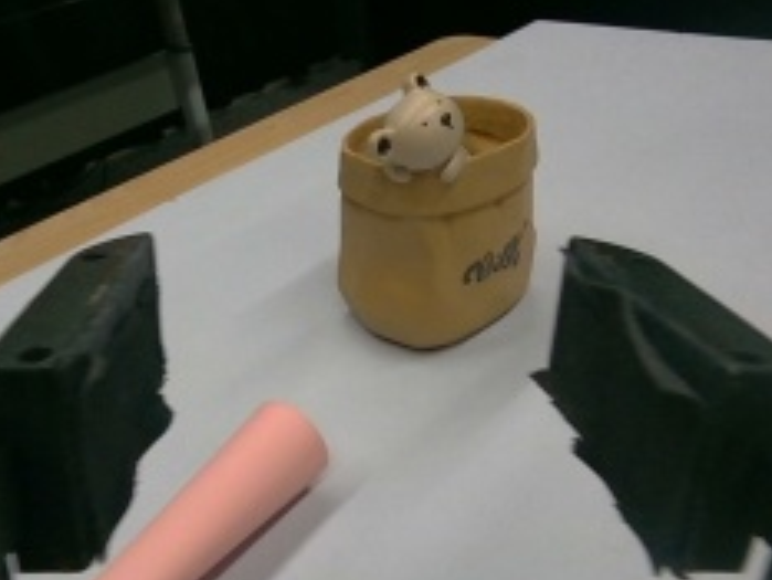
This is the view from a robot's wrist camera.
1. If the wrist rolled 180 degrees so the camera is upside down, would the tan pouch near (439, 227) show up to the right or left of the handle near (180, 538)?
left
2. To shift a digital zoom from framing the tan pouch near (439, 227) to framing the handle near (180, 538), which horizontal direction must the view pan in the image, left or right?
left
